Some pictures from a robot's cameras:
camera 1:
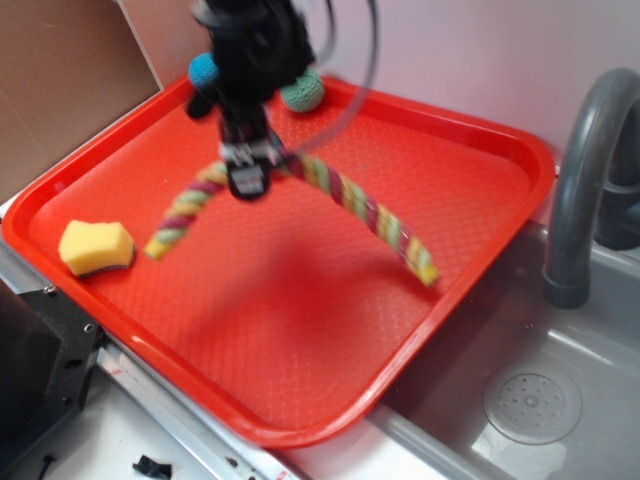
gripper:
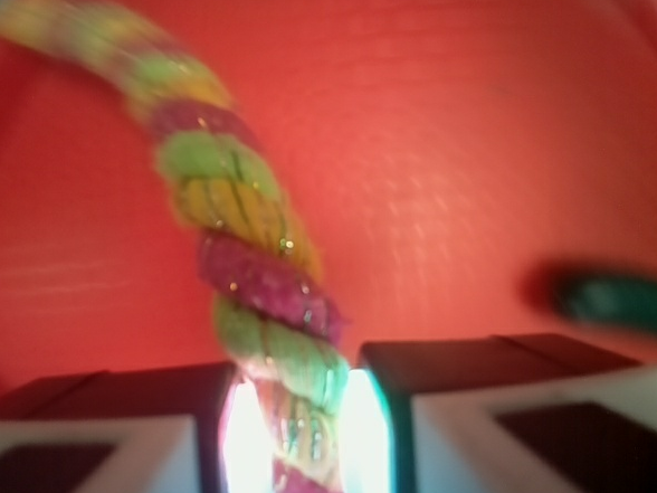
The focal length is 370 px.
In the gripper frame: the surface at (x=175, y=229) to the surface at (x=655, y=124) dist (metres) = 0.171
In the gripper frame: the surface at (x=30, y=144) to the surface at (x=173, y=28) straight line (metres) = 0.064
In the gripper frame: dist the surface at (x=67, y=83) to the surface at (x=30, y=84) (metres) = 0.014
